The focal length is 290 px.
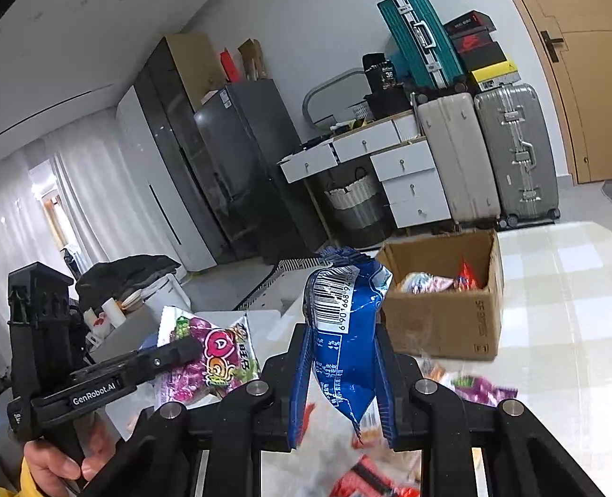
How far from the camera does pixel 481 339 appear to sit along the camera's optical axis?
289 mm

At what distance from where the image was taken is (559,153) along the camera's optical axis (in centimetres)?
138.7

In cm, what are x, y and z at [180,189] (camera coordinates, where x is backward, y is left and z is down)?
(-300.6, 141.6, -66.9)

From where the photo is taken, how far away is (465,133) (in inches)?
52.92

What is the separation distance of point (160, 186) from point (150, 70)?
1.41 m

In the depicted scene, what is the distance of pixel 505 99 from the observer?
1.11m

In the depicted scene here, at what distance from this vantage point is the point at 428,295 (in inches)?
12.22

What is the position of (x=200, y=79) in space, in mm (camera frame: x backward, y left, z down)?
(-2302, 1049, -1604)

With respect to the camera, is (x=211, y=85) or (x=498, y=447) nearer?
(x=498, y=447)

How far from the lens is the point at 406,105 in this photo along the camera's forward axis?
1471 millimetres

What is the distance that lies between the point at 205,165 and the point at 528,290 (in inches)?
107.07

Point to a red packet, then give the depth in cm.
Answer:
(370, 494), 21.3 cm

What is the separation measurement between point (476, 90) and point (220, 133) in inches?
75.59

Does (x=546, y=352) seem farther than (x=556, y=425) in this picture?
Yes

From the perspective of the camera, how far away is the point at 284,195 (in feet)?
7.26

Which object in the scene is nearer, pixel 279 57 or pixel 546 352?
pixel 546 352

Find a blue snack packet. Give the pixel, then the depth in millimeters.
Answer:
(344, 327), 114 millimeters

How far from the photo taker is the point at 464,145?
1.38 m

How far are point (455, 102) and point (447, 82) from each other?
12.7 cm
